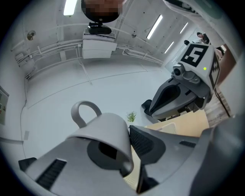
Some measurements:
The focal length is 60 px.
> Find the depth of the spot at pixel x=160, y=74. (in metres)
3.16 m
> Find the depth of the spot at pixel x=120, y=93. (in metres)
1.30 m
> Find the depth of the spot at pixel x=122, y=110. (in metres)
1.10 m
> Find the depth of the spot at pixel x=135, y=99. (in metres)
1.36 m
